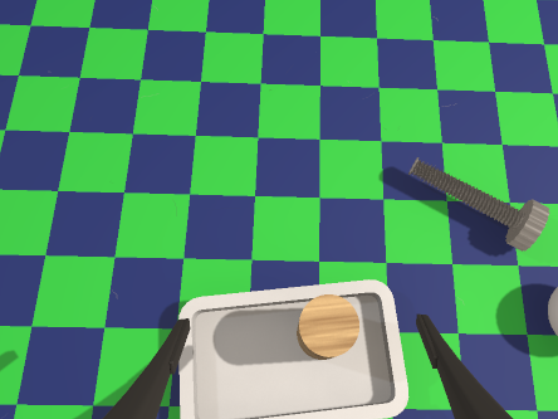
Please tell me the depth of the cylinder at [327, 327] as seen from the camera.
232mm
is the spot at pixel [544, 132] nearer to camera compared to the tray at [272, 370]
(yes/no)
No
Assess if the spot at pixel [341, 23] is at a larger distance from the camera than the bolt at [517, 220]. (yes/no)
Yes
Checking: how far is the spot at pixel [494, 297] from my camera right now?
286mm
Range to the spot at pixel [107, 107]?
325mm
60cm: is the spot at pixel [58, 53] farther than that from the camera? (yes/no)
No
